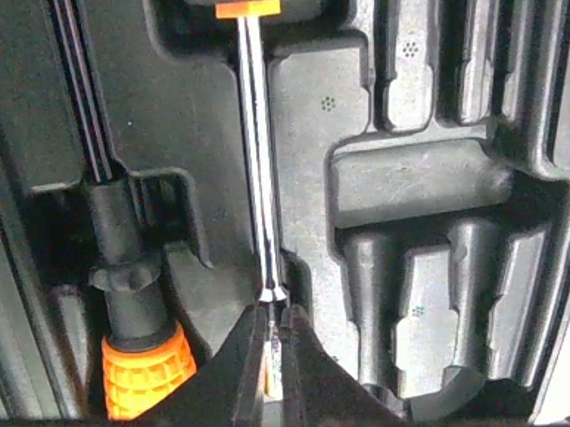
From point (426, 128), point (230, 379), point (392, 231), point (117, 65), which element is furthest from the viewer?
point (392, 231)

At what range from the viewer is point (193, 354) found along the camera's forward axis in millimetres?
155

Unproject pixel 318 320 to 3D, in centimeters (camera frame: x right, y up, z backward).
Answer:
(0.9, -2.8, -15.1)

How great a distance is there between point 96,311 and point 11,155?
44mm

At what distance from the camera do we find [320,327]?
0.153m

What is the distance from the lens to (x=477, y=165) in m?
0.160

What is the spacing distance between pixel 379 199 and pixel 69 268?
3.23 inches

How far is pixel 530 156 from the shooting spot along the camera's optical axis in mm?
141

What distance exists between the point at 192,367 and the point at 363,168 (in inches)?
2.75

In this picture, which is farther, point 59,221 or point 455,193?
point 455,193

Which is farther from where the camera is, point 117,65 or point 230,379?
point 117,65

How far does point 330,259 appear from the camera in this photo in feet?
0.474

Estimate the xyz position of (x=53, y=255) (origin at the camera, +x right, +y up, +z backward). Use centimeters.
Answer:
(-5.5, -1.0, -13.4)

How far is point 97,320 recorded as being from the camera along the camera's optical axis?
0.143m

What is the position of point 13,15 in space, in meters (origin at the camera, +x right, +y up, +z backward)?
(-0.051, 0.037, -0.108)

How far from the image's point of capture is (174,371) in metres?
0.144

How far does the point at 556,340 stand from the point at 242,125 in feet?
0.362

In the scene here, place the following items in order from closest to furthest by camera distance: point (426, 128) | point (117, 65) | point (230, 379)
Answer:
1. point (230, 379)
2. point (117, 65)
3. point (426, 128)

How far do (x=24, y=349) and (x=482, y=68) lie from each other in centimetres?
12.6

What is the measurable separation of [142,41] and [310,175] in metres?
0.046

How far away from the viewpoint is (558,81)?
0.431 ft

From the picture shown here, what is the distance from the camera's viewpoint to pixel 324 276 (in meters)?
0.146
